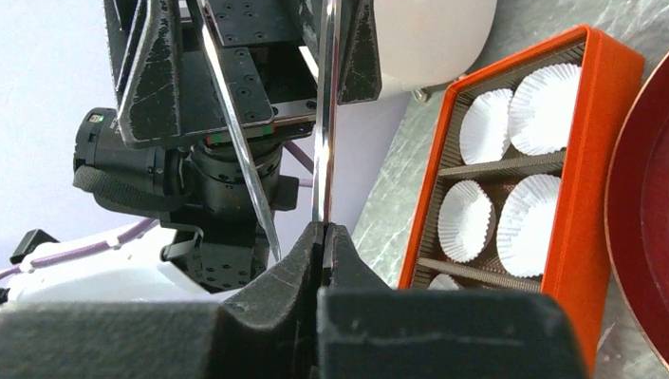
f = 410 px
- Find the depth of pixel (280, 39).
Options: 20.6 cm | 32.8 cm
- 20.6 cm
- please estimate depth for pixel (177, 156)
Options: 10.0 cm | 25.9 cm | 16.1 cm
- 25.9 cm
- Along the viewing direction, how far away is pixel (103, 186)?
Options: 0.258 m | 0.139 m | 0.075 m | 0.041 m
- 0.258 m
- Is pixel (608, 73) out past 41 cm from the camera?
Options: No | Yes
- No
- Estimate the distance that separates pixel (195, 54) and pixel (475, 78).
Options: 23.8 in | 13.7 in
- 13.7 in
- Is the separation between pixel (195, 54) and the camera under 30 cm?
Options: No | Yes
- Yes
